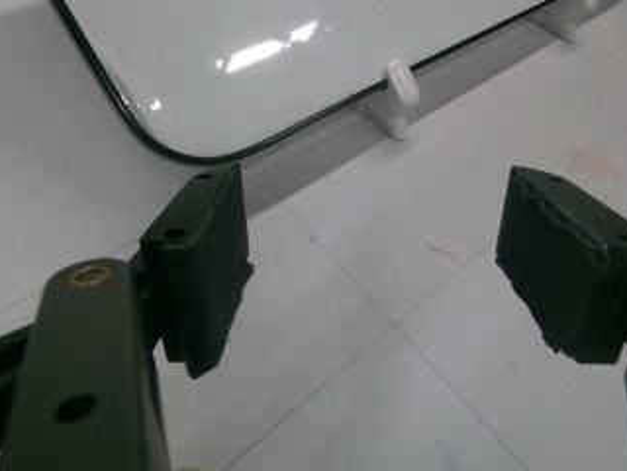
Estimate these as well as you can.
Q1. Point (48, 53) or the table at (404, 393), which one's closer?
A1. The table at (404, 393)

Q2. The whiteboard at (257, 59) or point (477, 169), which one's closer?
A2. The whiteboard at (257, 59)

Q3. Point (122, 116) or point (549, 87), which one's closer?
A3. Point (122, 116)

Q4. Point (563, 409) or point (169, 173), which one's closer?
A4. Point (563, 409)

